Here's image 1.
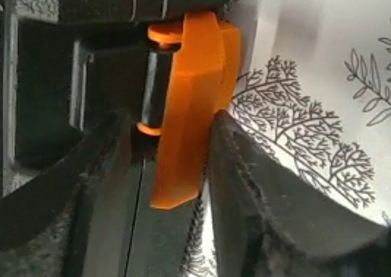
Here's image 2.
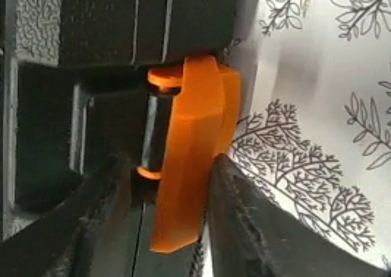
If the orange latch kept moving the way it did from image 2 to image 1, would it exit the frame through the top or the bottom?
the top
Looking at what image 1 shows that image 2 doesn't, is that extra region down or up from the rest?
down
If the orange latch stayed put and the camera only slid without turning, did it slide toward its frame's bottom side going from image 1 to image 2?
no
